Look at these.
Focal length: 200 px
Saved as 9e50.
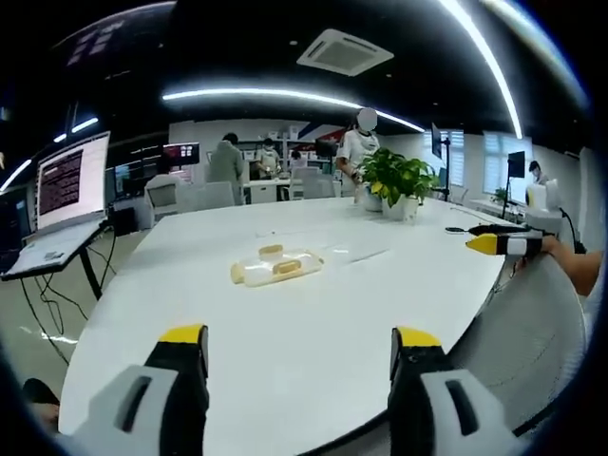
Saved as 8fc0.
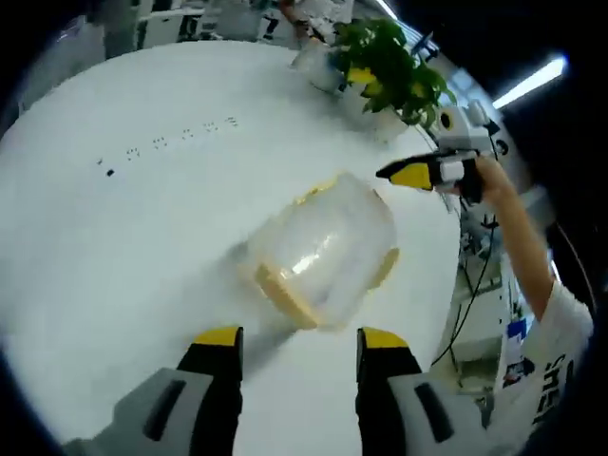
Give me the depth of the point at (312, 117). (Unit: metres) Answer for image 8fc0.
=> 0.40 m
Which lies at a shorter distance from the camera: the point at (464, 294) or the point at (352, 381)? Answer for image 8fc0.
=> the point at (352, 381)
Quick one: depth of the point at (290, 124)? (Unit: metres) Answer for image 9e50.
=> 6.09 m
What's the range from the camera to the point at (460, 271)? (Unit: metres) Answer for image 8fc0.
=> 2.25 m
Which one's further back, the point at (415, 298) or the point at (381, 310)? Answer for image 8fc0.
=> the point at (415, 298)
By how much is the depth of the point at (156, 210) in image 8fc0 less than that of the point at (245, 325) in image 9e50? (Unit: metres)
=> 0.09 m
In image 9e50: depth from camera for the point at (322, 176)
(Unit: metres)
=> 3.31 m
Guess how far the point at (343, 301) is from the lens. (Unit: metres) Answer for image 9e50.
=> 0.33 m
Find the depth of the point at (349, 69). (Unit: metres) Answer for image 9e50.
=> 2.37 m
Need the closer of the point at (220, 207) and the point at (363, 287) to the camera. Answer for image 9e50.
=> the point at (363, 287)
